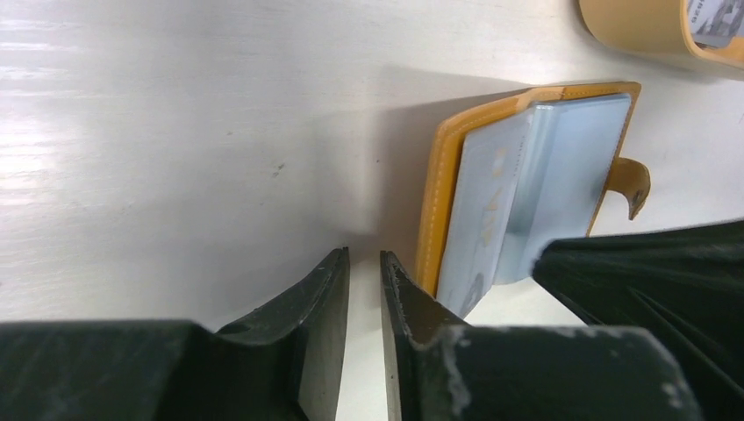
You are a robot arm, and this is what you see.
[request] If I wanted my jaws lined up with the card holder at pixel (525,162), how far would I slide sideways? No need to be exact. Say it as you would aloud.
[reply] Right seven centimetres.
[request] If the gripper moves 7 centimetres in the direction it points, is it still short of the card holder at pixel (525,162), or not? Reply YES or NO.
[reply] NO.
